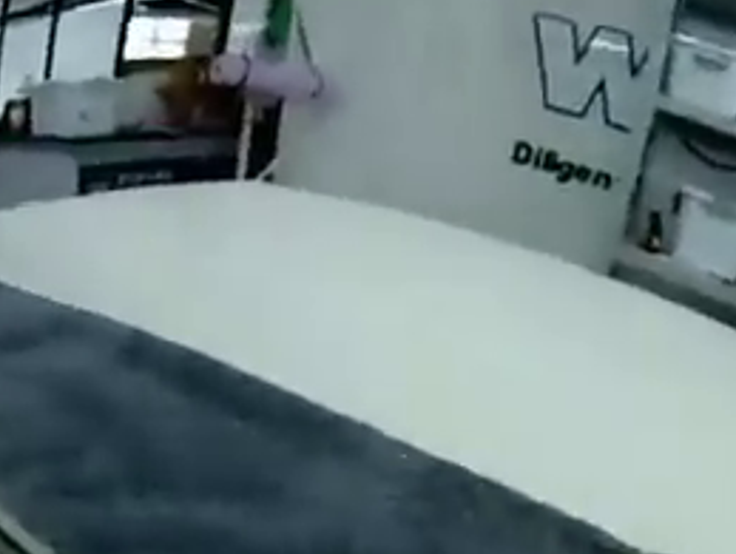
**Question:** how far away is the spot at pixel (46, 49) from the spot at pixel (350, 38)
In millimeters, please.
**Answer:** 3477

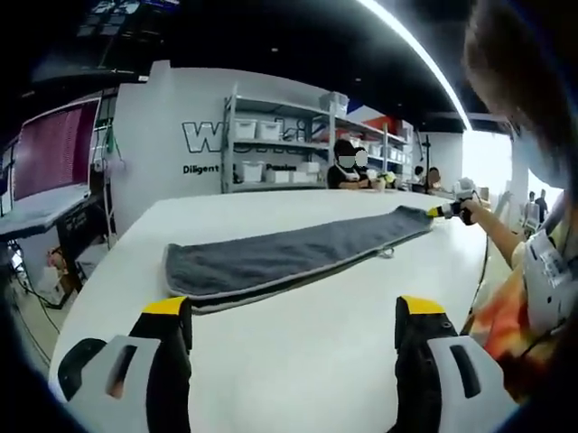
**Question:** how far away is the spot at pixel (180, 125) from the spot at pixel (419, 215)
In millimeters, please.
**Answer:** 2856

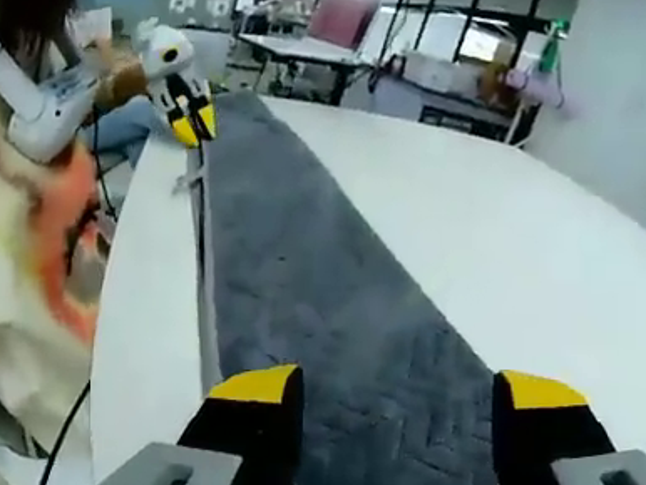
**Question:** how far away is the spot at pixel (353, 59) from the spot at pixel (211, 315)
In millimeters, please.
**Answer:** 868

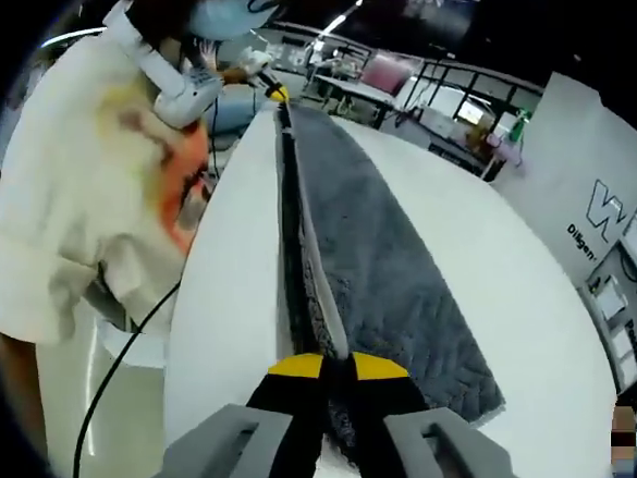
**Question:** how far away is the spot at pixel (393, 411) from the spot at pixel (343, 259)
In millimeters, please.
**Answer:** 149

